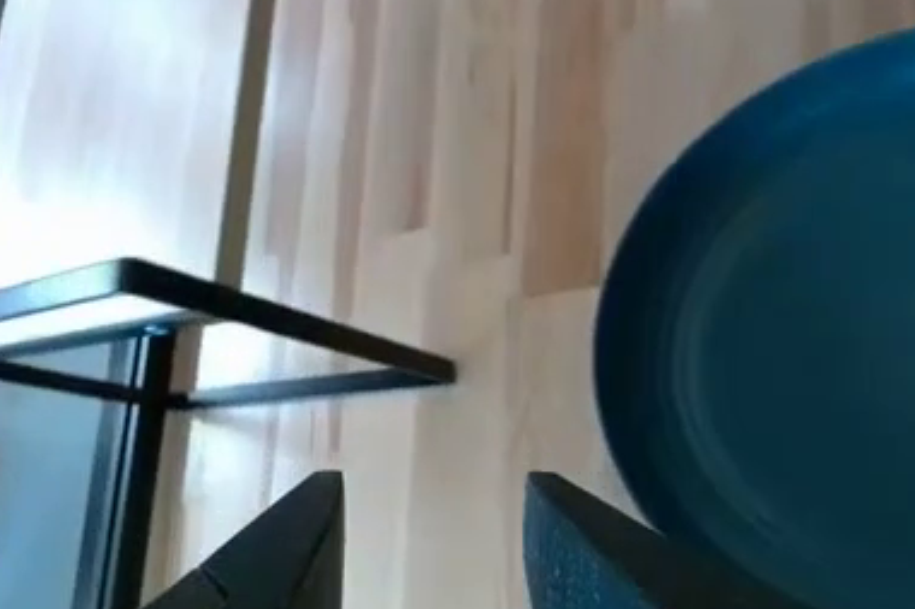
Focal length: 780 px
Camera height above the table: 301 mm
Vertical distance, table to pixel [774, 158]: 17 mm
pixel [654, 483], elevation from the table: 24 mm
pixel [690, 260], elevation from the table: 15 mm
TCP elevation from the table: 206 mm
